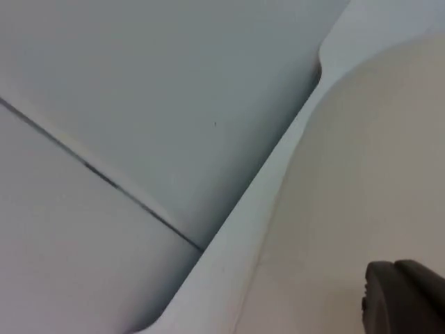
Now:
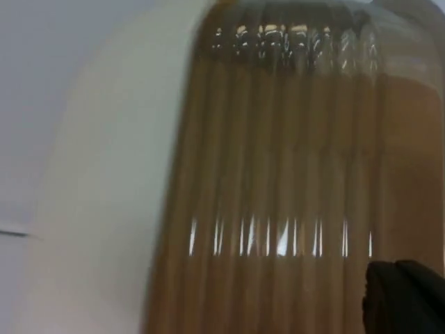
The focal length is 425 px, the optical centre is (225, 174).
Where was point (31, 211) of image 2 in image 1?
[171, 199]
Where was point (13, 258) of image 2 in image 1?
[143, 238]
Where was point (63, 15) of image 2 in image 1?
[257, 31]
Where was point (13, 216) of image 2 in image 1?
[158, 198]
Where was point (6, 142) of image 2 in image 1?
[180, 129]
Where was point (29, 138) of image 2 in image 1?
[195, 131]
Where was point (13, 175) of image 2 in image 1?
[173, 160]
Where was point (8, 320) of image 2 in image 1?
[116, 298]
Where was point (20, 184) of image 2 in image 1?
[174, 171]
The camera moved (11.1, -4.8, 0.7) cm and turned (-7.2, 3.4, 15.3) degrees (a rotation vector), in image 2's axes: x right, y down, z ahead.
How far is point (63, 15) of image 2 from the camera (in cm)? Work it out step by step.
Match in image 1: (257, 31)
Lens distortion: small
Without the rotation = (257, 31) rotated by (7.2, -3.4, -15.3) degrees = (185, -31)
Parallax in x = 185 - 63 = 122 px
Pixels from centre = 185 - 225 = -40 px
Depth = (focal length * move right - pixels from centre * move ahead) / parallax = (425 * 11.1 - (-40) * 0.7) / 122 = (4717.5 - (-28)) / 122 = 4745.5 / 122 = 38.9 cm
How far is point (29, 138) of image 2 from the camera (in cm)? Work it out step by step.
Match in image 1: (195, 131)
Lens distortion: small
Without the rotation = (195, 131) rotated by (7.2, -3.4, -15.3) degrees = (151, 89)
Parallax in x = 151 - 29 = 122 px
Pixels from centre = 151 - 225 = -74 px
Depth = (focal length * move right - pixels from centre * move ahead) / parallax = (425 * 11.1 - (-74) * 0.7) / 122 = (4717.5 - (-51.8)) / 122 = 4769.3 / 122 = 39.1 cm
